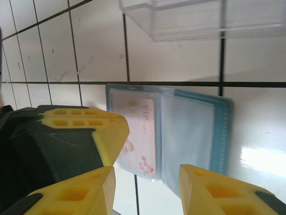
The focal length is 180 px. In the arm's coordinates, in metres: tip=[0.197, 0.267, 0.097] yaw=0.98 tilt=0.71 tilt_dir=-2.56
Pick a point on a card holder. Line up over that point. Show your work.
Card holder: at (197, 129)
Spot straight below the gripper: (203, 132)
Gap right in the image ≈ -0.006 m
Gap up in the image ≈ 0.001 m
Image right, in the arm's axes = (cos(yaw), sin(yaw)) = (cos(0.98), sin(0.98)) = (0.557, 0.830)
Image up, in the arm's axes = (-sin(yaw), cos(yaw)) = (-0.830, 0.557)
Move = gap right · image right + gap up · image up = -0.006 · (0.557, 0.830) + 0.001 · (-0.830, 0.557) = (-0.004, -0.004) m
Goal = tip + move = (0.197, 0.267) + (-0.004, -0.004) = (0.193, 0.263) m
Distance to move = √((-0.004)² + (-0.004)²) = 0.006 m
Lined up before moving (within 0.02 m)? 0.006 < 0.02, so yes
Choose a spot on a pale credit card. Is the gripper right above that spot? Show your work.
Pale credit card: at (138, 134)
Spot straight below the gripper: (203, 132)
Gap right in the image ≈ -0.068 m
Gap up in the image ≈ -0.014 m
Image right, in the arm's axes = (cos(yaw), sin(yaw)) = (cos(0.98), sin(0.98)) = (0.557, 0.830)
Image up, in the arm's axes = (-sin(yaw), cos(yaw)) = (-0.830, 0.557)
Move = gap right · image right + gap up · image up = -0.068 · (0.557, 0.830) + (-0.014) · (-0.830, 0.557) = (-0.026, -0.064) m
Goal = tip + move = (0.197, 0.267) + (-0.026, -0.064) = (0.171, 0.203) m
Distance to move = √((-0.026)² + (-0.064)²) = 0.069 m
Lined up (within 0.02 m)? 0.069 ≥ 0.02, so no
